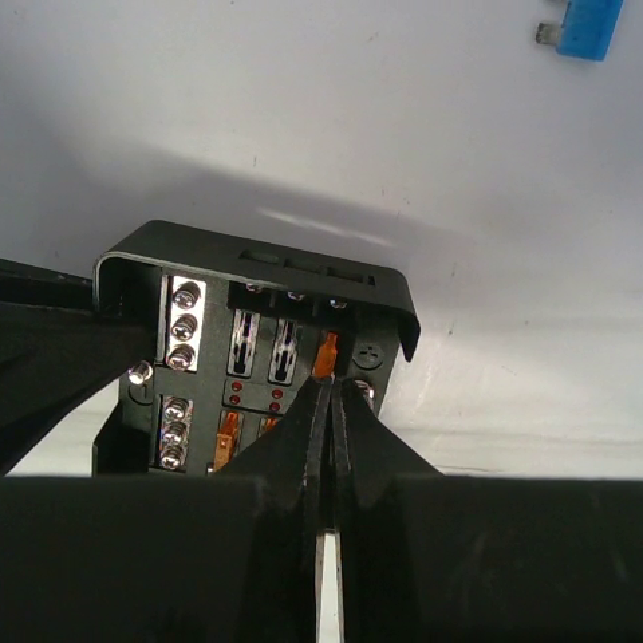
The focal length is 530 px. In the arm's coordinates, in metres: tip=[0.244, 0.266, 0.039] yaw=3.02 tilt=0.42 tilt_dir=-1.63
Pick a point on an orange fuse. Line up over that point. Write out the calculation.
Orange fuse: pixel (324, 354)
Spot straight below the gripper: (322, 371)
Offset right in the image ≈ 0.001 m
Offset up in the image ≈ 0.007 m
Image right, in the arm's axes = (cos(yaw), sin(yaw)) = (cos(3.02), sin(3.02)) = (-0.993, 0.121)
Image up, in the arm's axes = (-sin(yaw), cos(yaw)) = (-0.121, -0.993)
Move = offset right × image right + offset up × image up = 0.001 × (-0.993, 0.121) + 0.007 × (-0.121, -0.993) = (-0.002, -0.007) m
Goal = tip + move = (0.244, 0.266) + (-0.002, -0.007) = (0.242, 0.259) m
Length of the move = √((-0.002)² + (-0.007)²) = 0.007 m
Already lined up (within 0.02 m)? 0.007 < 0.02, so yes
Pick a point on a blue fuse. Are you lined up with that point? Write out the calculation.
Blue fuse: pixel (583, 24)
Spot straight below the gripper: (322, 371)
Offset right in the image ≈ 0.067 m
Offset up in the image ≈ 0.091 m
Image right, in the arm's axes = (cos(yaw), sin(yaw)) = (cos(3.02), sin(3.02)) = (-0.993, 0.121)
Image up, in the arm's axes = (-sin(yaw), cos(yaw)) = (-0.121, -0.993)
Move = offset right × image right + offset up × image up = 0.067 × (-0.993, 0.121) + 0.091 × (-0.121, -0.993) = (-0.078, -0.082) m
Goal = tip + move = (0.244, 0.266) + (-0.078, -0.082) = (0.166, 0.184) m
Length of the move = √((-0.078)² + (-0.082)²) = 0.113 m
Lined up (within 0.02 m)? 0.113 ≥ 0.02, so no
